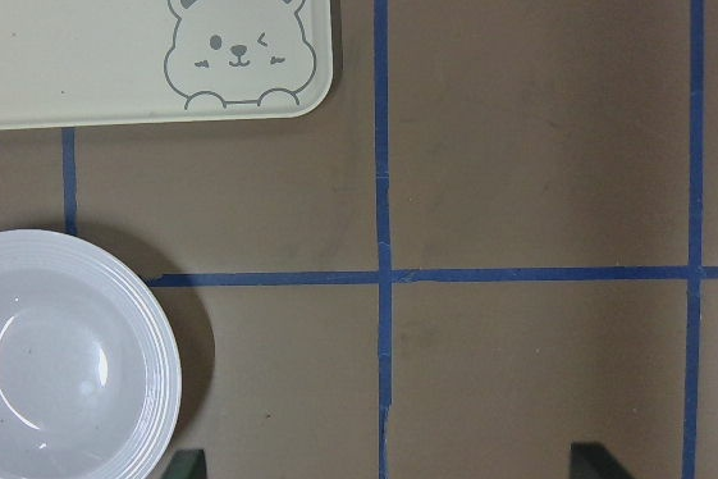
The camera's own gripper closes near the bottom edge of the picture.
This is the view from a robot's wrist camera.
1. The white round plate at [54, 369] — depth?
The camera is 0.470 metres from the white round plate.
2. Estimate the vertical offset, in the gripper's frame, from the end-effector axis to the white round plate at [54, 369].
The gripper's vertical error to the white round plate at [54, 369], expressed in its own frame, is 0.075 metres down.
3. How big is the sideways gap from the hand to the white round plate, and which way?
0.239 metres to the left, roughly.
